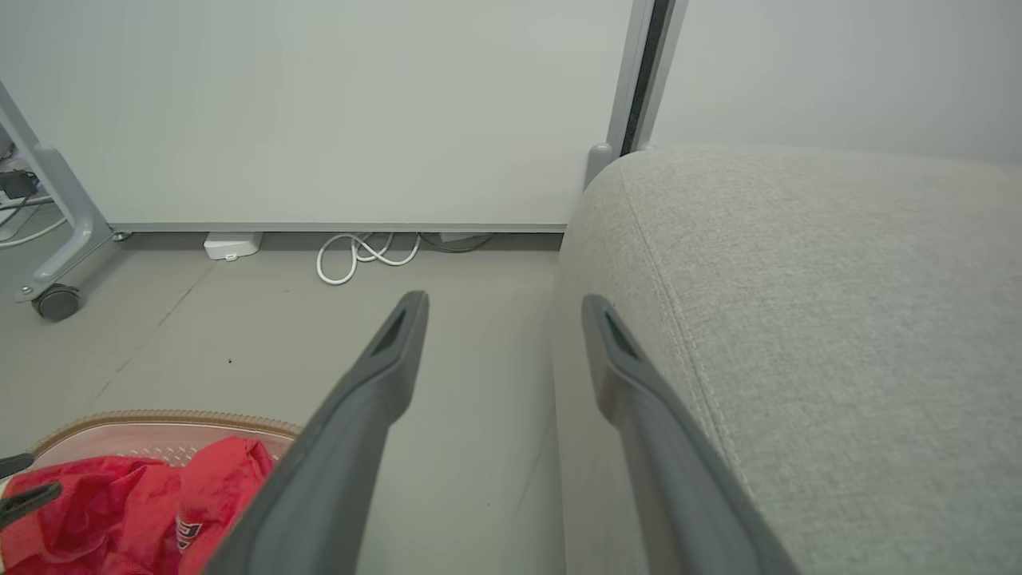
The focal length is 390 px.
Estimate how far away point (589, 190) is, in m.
0.413
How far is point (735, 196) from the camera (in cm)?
28.4
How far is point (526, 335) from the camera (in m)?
0.645
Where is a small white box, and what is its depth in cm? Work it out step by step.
Pixel: (231, 243)
Edge pixels: (204, 246), (259, 246)
Size in pixels = 259 - 204 = 55 px
Real size ~ 10.2 cm
Distance = focal length * real size / size in pixels = 390 * 10.2 / 55 = 72.3 cm
